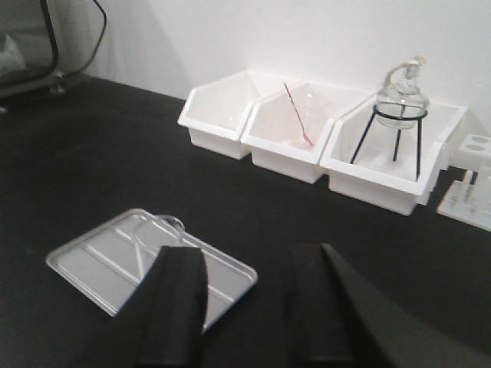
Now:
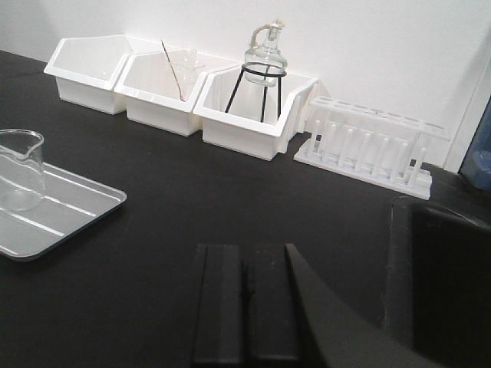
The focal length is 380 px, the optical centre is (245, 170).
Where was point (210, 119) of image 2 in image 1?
[338, 172]
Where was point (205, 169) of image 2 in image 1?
[334, 231]
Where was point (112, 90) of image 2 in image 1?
[239, 140]
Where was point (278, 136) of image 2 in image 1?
[420, 194]
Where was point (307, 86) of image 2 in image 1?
[454, 125]
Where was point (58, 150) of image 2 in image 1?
[194, 211]
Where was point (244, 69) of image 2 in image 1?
[376, 112]
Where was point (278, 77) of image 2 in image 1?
[418, 119]
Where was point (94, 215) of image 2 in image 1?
[230, 299]
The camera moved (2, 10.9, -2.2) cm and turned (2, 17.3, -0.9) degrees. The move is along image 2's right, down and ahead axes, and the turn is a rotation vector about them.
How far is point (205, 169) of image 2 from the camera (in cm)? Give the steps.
Match in image 1: (334, 231)
Lens distortion: small
With the camera's turn undone = (334, 231) rotated by (-2, -17.3, 0.9) degrees = (217, 244)
Shift in y = 244 - 169 = 75 px
Pixels from centre = 244 - 170 = 74 px
Depth = (focal length * move down - pixels from centre * move ahead) / shift = (380 * 10.9 - 74 * (-2.2)) / 75 = (4142 - (-162.8)) / 75 = 4304.8 / 75 = 57.4 cm
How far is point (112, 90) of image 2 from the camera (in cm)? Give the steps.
Match in image 1: (239, 140)
Lens distortion: small
With the camera's turn undone = (239, 140) rotated by (-2, -17.3, 0.9) degrees = (121, 151)
Shift in y = 151 - 90 = 61 px
Pixels from centre = 151 - 170 = -19 px
Depth = (focal length * move down - pixels from centre * move ahead) / shift = (380 * 10.9 - (-19) * (-2.2)) / 61 = (4142 - 41.8) / 61 = 4100.2 / 61 = 67.2 cm
